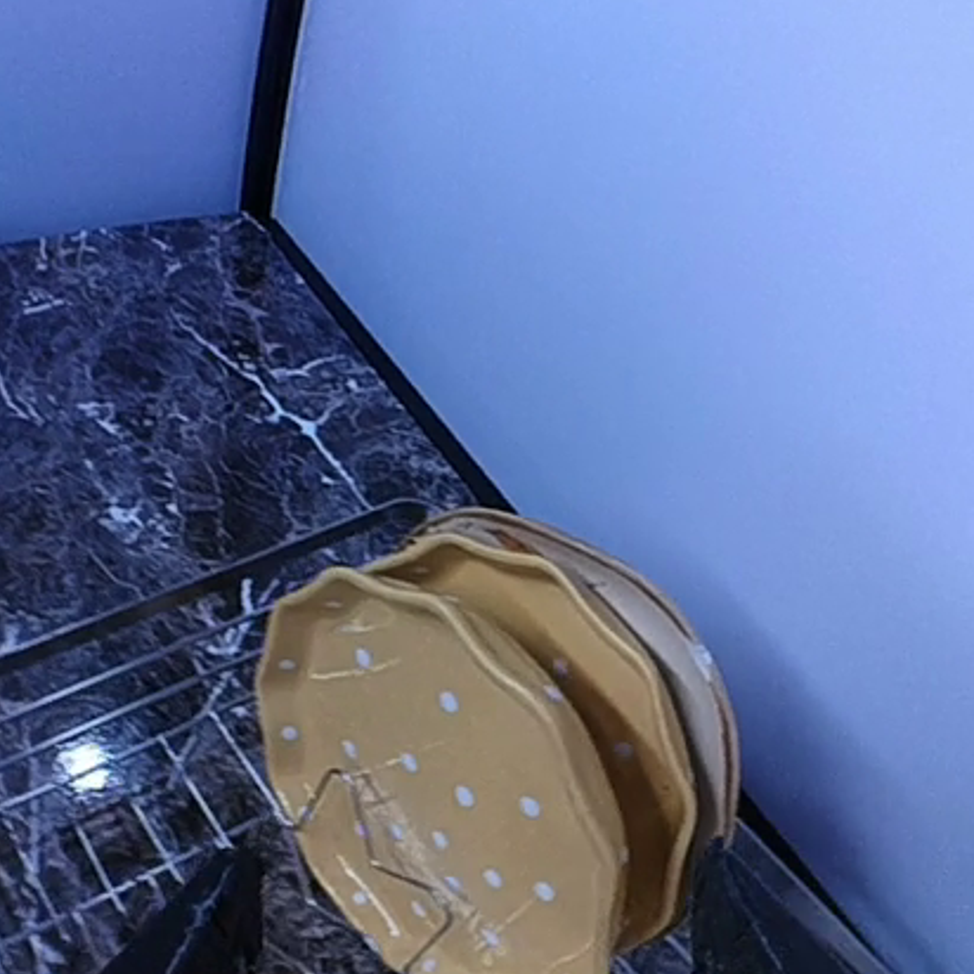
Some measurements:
Pick whichever of the plate at (445, 793) and the dish rack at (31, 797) is closer to the fingertips. Answer in JSON.
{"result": "plate"}
